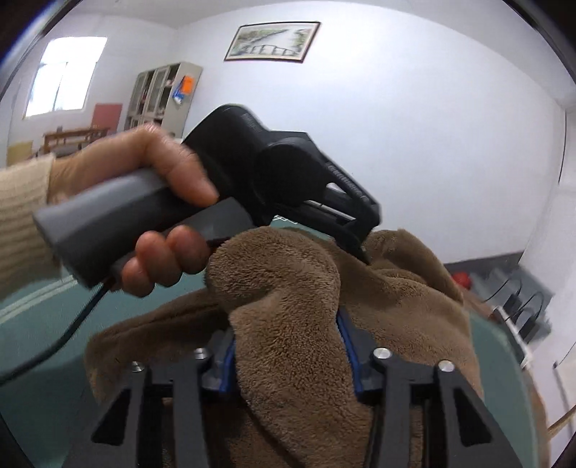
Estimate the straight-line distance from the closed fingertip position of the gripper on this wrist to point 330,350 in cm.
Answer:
4.8

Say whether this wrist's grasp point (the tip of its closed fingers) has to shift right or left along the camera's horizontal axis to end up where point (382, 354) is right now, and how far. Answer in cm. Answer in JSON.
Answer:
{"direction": "right", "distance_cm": 3.5}

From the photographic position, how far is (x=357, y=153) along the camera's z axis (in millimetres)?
1774

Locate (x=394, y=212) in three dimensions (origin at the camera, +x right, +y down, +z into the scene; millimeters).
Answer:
(910, -362, 1785)

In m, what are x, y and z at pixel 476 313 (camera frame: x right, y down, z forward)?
(0.419, 0.134, 0.355)

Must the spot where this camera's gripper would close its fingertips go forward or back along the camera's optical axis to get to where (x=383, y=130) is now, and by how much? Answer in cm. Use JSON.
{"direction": "forward", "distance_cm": 146.5}

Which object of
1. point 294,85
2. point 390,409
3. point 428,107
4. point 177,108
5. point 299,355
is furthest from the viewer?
point 177,108

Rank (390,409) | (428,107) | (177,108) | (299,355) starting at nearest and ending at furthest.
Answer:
1. (390,409)
2. (299,355)
3. (428,107)
4. (177,108)

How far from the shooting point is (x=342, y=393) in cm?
7.2

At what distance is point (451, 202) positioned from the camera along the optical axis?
1502 millimetres

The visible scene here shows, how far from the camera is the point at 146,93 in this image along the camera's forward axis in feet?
6.721

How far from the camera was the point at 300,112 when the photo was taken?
1.876m

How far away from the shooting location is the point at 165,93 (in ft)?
6.688

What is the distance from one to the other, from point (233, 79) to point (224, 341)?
3.037 metres

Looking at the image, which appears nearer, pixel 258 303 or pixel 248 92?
pixel 258 303

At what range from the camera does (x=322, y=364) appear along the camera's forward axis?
0.080 meters

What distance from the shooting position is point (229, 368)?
7.6cm

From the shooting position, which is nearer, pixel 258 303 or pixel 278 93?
pixel 258 303

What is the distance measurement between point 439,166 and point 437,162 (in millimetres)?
33

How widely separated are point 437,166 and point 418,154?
0.197m

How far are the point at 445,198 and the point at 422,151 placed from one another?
452 millimetres

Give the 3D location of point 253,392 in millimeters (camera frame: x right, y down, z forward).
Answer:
(-15, 55, 75)

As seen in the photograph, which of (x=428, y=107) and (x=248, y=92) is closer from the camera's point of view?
(x=428, y=107)

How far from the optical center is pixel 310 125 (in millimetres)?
1878

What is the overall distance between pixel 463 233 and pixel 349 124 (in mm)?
1423

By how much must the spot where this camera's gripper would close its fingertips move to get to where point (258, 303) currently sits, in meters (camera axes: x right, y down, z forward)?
(-0.015, -0.015, -0.035)

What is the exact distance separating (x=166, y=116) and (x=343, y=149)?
2329 millimetres
